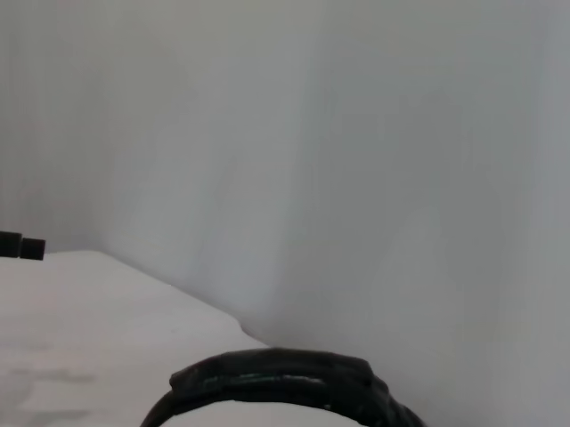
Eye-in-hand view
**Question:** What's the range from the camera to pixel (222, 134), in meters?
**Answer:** roughly 0.740 m

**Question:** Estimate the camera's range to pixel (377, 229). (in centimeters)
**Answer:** roughly 57.1 cm

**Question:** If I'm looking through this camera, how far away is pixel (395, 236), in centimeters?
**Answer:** roughly 55.6 cm

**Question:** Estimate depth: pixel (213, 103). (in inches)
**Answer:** roughly 29.4 in

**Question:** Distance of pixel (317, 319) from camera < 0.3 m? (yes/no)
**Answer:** no

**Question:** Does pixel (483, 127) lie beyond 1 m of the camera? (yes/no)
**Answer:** no

